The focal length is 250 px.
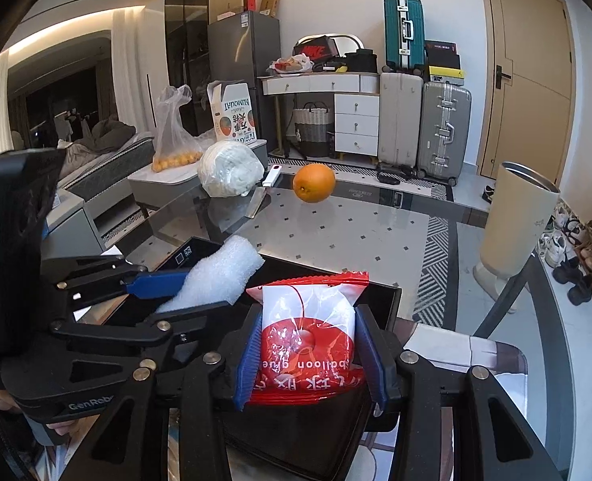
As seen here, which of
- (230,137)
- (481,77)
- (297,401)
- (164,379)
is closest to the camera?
(164,379)

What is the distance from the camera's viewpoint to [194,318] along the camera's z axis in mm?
126

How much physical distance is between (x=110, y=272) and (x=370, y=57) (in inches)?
76.29

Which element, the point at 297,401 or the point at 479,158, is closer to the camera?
the point at 297,401

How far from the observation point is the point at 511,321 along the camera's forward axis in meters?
0.173

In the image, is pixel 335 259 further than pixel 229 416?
Yes

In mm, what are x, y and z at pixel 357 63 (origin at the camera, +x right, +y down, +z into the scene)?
(423, -1300, 1418)

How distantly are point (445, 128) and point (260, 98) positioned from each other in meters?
1.506

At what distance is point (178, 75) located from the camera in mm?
2120

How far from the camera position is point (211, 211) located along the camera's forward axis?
411mm

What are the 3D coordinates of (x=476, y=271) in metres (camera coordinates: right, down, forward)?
(0.221, 0.036, 0.241)

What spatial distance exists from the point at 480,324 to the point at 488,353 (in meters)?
0.035

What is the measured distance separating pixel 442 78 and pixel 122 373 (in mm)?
1951

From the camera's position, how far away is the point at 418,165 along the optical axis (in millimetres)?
1579

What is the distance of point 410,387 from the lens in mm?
60

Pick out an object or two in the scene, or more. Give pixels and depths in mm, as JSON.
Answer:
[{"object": "knife", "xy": [260, 199], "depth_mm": 427}, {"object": "beige cylinder bin", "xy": [515, 222], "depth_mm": 183}]

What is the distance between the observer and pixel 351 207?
386 mm

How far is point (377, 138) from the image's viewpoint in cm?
164.7
